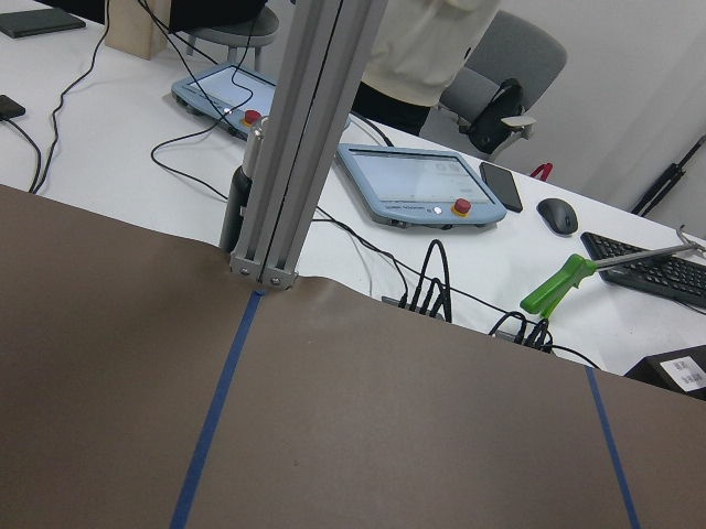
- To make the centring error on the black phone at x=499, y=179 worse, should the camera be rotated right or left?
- Left.
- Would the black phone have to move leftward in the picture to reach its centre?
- Yes.
